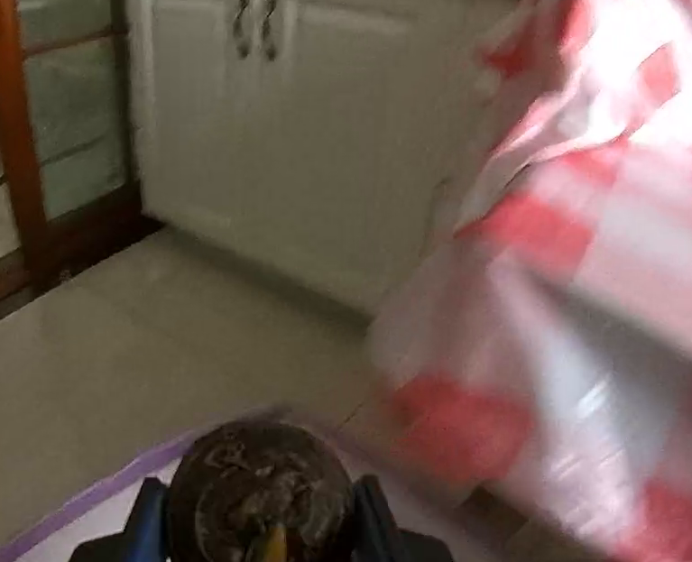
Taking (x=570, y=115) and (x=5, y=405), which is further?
(x=5, y=405)

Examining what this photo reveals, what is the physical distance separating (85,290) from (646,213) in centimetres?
125.6

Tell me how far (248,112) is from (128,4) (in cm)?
42.2

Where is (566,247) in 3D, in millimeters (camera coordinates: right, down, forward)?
(87, -15, 208)

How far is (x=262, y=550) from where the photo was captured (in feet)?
0.297

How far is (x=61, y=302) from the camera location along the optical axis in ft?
3.916

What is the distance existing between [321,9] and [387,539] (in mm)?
915

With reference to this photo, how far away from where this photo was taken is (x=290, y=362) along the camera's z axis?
110.6 cm

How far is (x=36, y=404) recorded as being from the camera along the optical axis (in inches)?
36.62

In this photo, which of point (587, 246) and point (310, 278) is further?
point (310, 278)

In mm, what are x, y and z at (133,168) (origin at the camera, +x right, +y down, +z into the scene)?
(-585, -330, 1460)

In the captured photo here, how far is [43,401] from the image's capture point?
3.076ft

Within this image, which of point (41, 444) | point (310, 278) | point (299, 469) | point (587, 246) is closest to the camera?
point (299, 469)

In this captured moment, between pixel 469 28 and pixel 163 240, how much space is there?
1.018 metres

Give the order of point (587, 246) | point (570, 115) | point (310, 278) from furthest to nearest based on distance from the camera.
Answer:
point (310, 278), point (570, 115), point (587, 246)

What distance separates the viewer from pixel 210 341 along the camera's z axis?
44.79 inches

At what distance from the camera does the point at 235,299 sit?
126.5 cm

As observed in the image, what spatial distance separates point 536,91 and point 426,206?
1.968 feet

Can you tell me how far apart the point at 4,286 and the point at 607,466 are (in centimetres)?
140.4

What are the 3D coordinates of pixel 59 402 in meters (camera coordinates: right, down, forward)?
(-0.546, 0.225, 0.943)

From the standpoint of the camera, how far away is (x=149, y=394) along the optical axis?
3.256 ft

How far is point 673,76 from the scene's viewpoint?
0.408 metres
